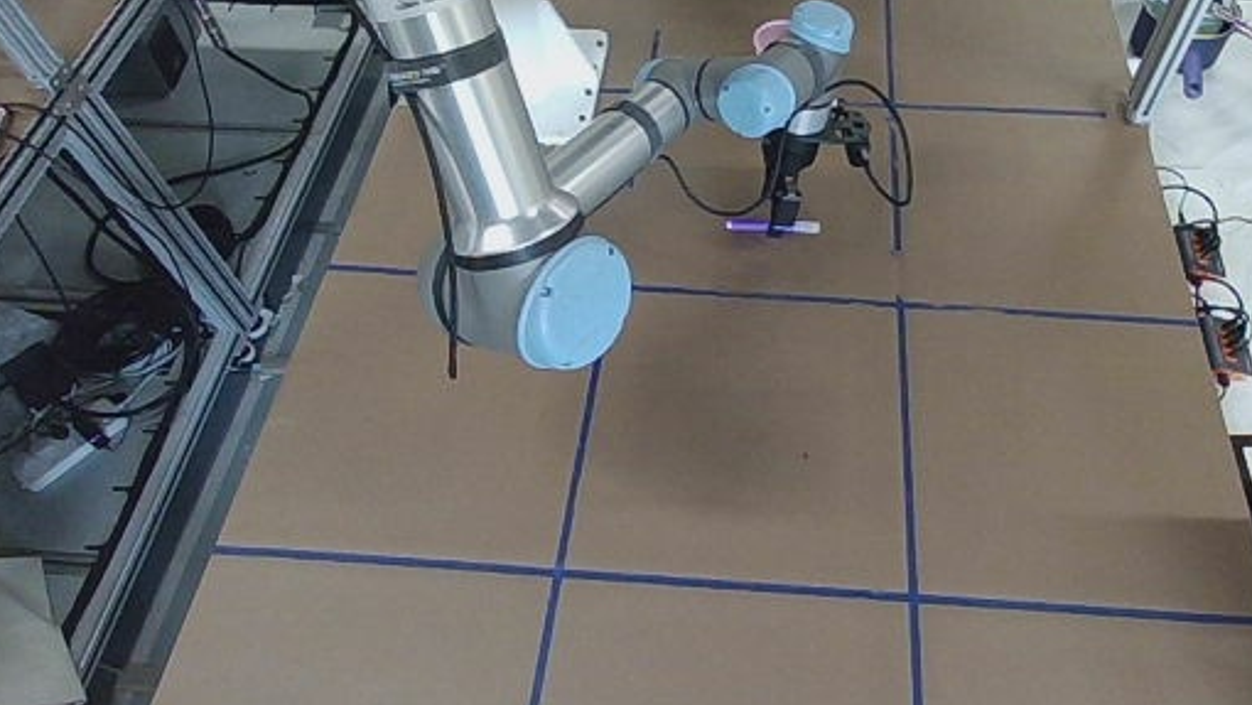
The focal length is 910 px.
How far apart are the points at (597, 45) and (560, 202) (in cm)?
86.6
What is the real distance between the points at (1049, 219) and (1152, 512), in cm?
46.1
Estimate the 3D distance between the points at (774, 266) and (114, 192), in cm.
130.5
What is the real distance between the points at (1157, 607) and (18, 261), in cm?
255.3
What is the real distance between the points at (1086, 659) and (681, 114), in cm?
75.2
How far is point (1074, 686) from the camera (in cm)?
95.5
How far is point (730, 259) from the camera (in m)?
1.286
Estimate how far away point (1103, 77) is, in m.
1.505
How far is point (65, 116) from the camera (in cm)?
154.7
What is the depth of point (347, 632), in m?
0.986
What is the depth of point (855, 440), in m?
1.122
